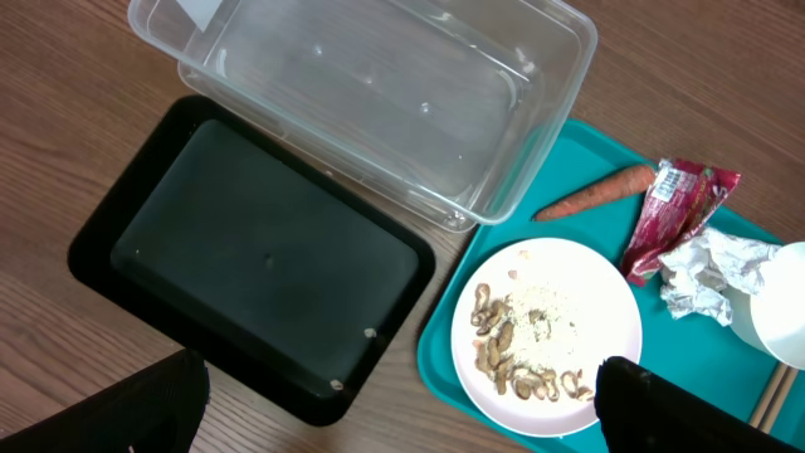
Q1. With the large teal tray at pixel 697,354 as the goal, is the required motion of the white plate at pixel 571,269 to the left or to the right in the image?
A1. Right.

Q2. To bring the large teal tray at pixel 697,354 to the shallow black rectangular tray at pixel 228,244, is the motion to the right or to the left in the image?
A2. Left.

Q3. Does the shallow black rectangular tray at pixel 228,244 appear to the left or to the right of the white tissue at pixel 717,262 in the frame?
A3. Left.

